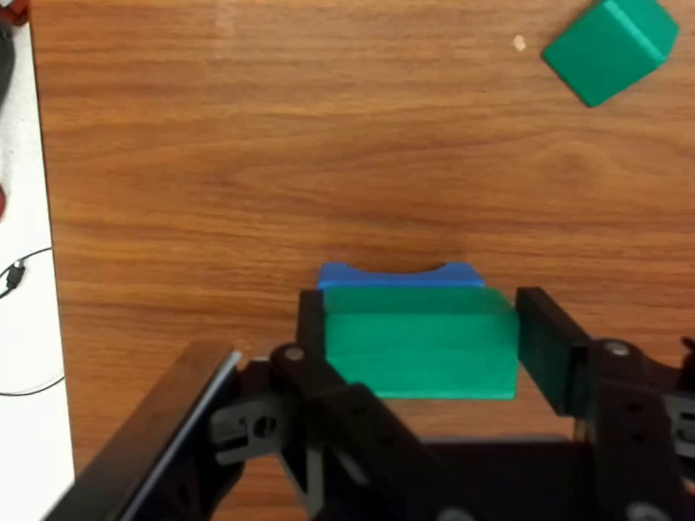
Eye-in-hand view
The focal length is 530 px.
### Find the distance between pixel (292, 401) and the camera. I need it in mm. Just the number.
108

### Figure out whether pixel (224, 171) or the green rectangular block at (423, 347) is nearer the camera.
green rectangular block at (423, 347)

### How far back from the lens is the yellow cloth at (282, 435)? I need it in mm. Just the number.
Not in this picture

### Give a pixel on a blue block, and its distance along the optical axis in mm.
(401, 278), 196 millimeters

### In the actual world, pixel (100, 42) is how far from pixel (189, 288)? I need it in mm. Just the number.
101

